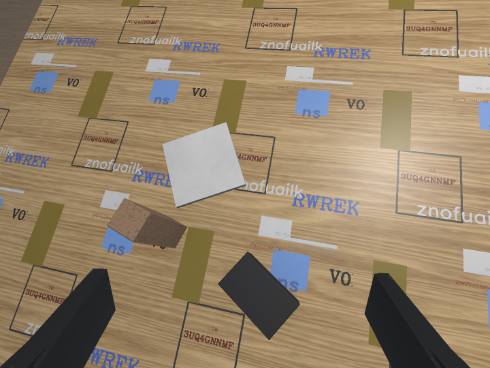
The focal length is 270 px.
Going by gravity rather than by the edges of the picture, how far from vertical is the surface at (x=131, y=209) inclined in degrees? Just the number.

90

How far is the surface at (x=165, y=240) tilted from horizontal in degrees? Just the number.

90

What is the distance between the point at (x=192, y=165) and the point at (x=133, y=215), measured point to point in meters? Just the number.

0.117

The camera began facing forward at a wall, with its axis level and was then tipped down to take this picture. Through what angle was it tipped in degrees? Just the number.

71

